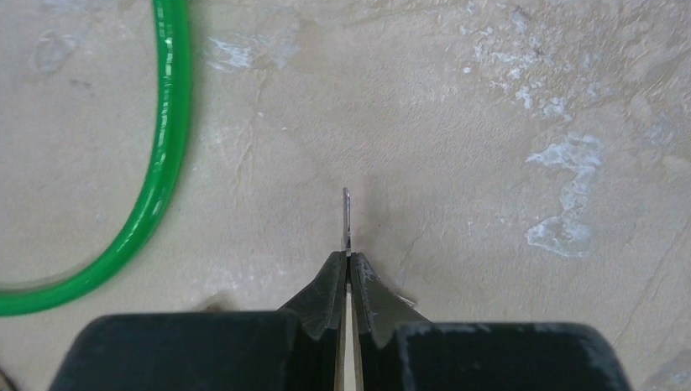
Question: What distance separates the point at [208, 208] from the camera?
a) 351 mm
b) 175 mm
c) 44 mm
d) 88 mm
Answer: b

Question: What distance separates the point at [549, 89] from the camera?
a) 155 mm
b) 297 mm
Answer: a

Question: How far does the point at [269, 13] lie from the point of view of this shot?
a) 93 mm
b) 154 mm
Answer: b

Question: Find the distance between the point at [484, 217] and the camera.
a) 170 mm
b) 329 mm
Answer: a

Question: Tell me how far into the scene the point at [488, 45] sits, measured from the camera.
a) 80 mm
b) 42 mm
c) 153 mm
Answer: c

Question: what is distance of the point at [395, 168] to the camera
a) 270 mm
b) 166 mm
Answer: b

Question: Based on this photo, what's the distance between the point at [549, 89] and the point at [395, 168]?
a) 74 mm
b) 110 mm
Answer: a

